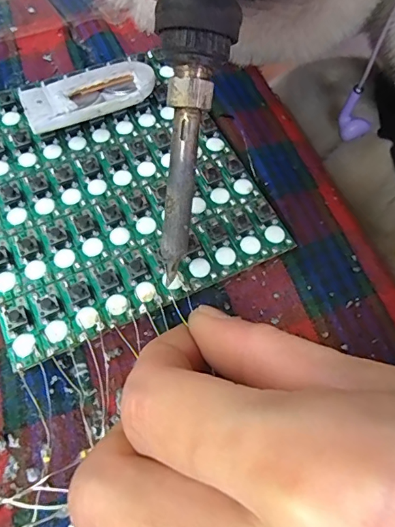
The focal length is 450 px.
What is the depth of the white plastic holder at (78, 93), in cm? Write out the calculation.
Edge pixels: (25, 115), (154, 75)
True span: about 5.2 cm
Apparent span = sqrt((154 - 25)^2 + (115 - 75)^2) = 135 px
Depth = focal length * true span / apparent span = 450 * 5.2 / 135 = 17.3 cm
